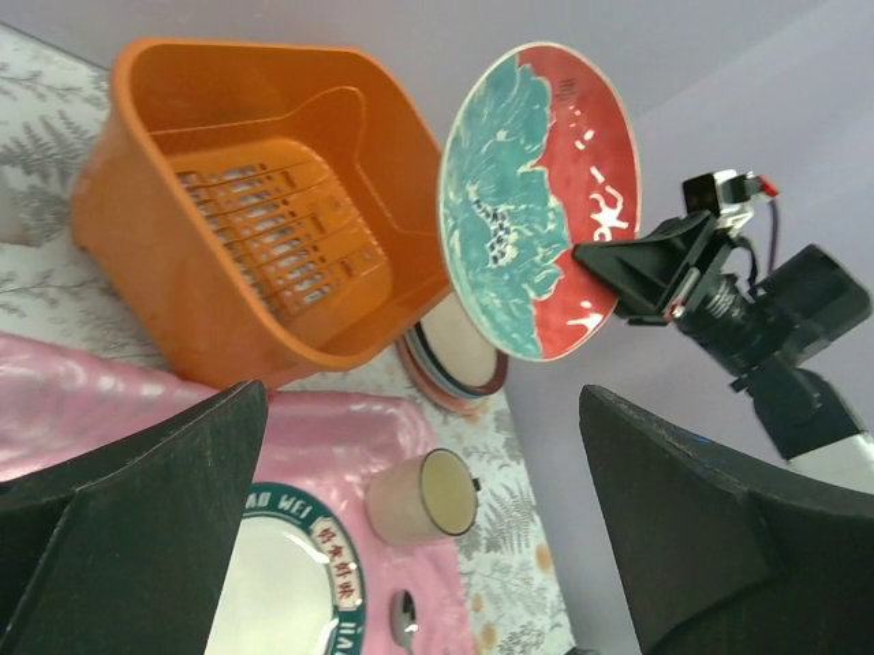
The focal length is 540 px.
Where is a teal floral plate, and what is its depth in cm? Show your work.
Position in the image: (538, 169)
Edges: (539, 44), (539, 359)
Size in the image = 359 − 44 = 315 px
Actual size ≈ 21.0 cm
Distance = focal length × actual size / size in the image = 540 × 21.0 / 315 = 36.0 cm
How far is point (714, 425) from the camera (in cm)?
70.9
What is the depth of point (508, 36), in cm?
64.0
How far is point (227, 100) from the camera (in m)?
0.507
